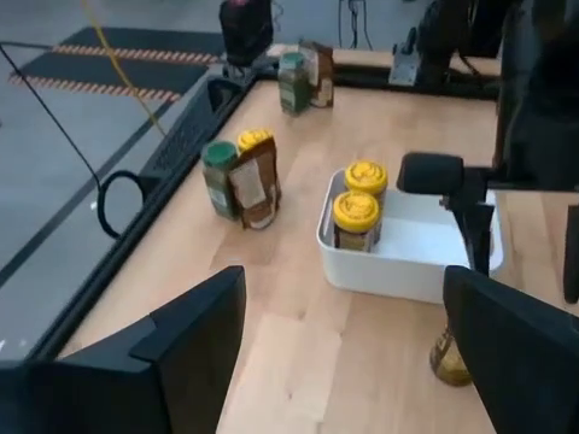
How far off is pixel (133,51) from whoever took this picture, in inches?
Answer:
Around 119.8 inches
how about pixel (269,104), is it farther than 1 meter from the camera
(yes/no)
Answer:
No
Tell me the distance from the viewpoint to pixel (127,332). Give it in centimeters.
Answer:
Around 7.0 centimeters
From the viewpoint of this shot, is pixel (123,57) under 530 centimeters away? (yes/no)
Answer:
Yes
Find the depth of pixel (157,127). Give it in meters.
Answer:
Around 2.262 meters
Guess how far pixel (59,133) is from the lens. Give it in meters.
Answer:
Around 2.331 meters
